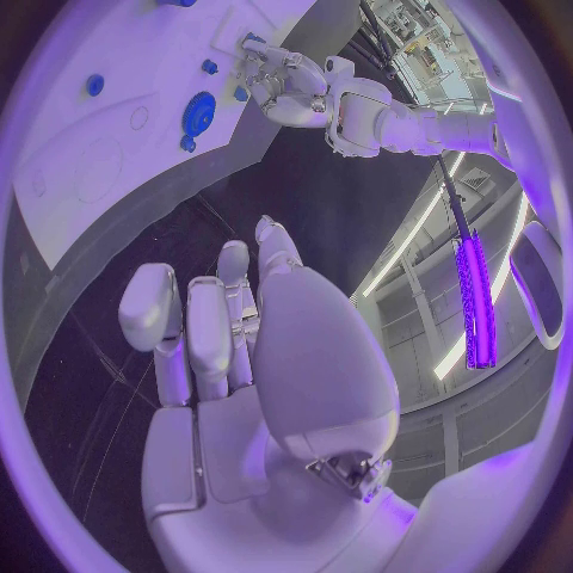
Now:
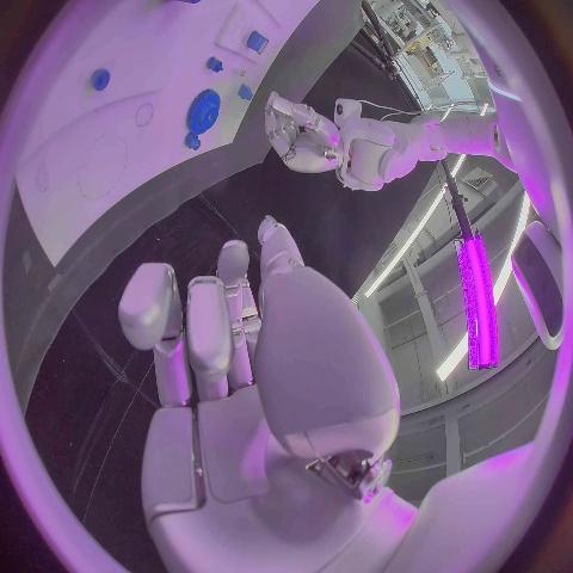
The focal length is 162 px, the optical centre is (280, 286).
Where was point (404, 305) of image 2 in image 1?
[401, 304]
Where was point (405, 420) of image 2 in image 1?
[403, 419]
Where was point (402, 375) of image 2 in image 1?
[401, 374]
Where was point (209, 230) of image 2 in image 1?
[207, 231]
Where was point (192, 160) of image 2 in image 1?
[188, 162]
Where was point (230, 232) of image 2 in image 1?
[229, 232]
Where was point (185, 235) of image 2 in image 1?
[183, 236]
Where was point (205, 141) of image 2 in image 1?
[201, 143]
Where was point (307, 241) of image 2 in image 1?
[304, 241]
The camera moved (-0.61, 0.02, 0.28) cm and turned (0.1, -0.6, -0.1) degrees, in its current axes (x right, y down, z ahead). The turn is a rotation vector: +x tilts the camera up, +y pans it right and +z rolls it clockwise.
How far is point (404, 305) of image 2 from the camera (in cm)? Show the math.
Match in image 1: (401, 304)
Lens distortion: too large to triangulate
Depth ≈ 248.2 cm
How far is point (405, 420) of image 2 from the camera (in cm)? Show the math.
Match in image 1: (403, 419)
Lens distortion: too large to triangulate
Depth ≈ 121.7 cm
